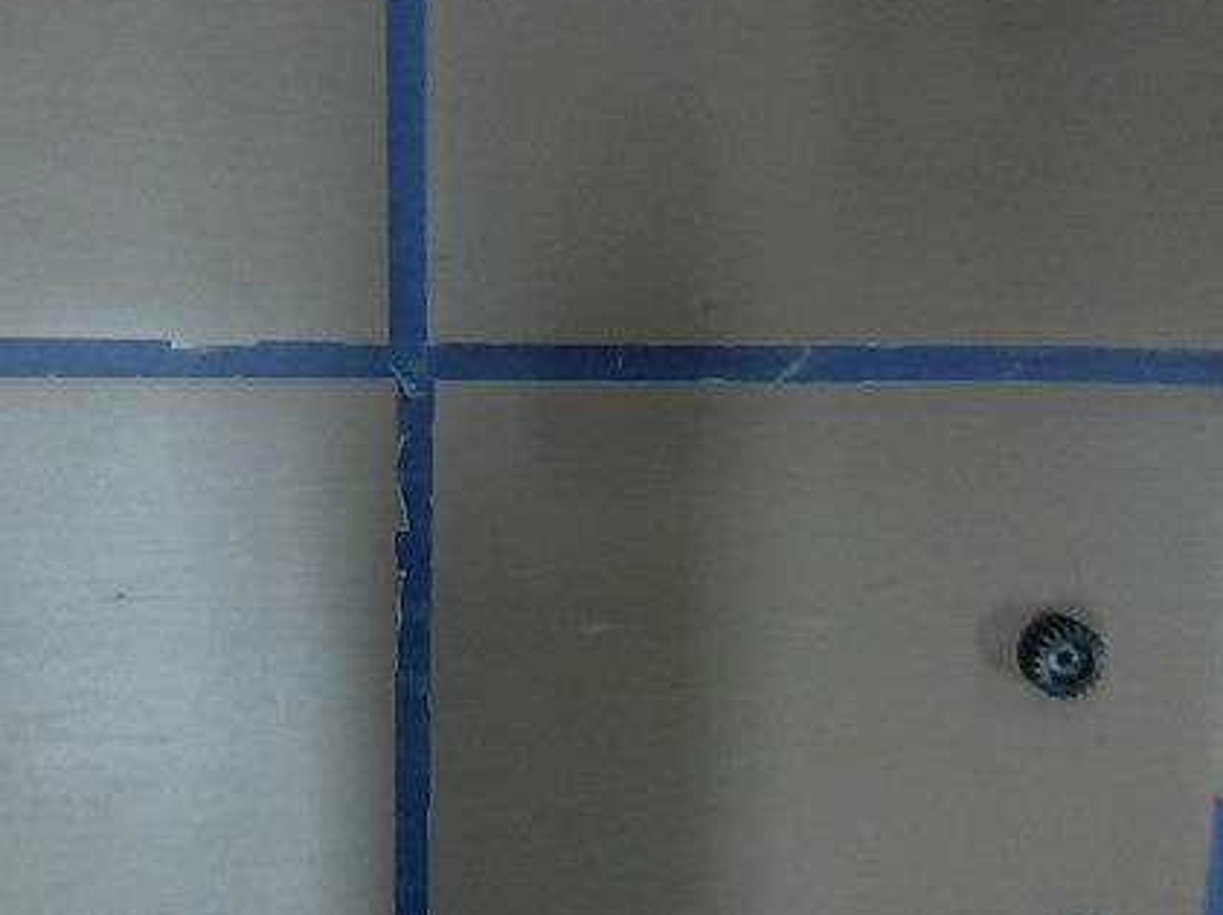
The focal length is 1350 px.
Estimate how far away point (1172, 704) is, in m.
0.392
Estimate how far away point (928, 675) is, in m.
0.385
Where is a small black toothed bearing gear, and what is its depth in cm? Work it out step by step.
Location: (1061, 649)
Edge pixels: (1030, 625), (1092, 686)
Size in pixels = √((1092 - 1030)² + (686 - 625)²) = 87 px
True size ≈ 2.4 cm
Depth = focal length × true size / size in pixels = 1350 × 2.4 / 87 = 37.2 cm
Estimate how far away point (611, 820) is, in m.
0.387
